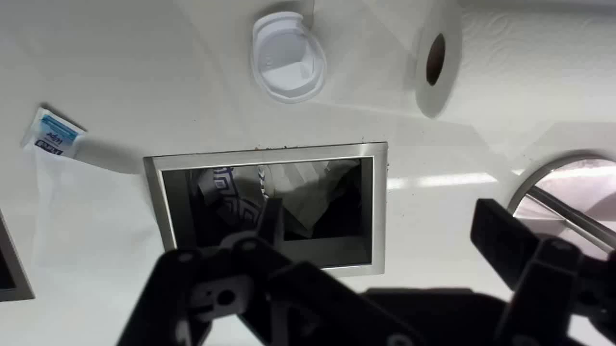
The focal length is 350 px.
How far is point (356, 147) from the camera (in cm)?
42.2
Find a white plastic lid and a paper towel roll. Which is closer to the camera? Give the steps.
White plastic lid: pixel (289, 64), depth ≈ 36.7 cm
Paper towel roll: pixel (514, 58), depth ≈ 28.8 cm
Depths: 28.8 < 36.7
Closer: paper towel roll
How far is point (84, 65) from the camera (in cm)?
37.5
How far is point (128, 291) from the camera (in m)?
0.447
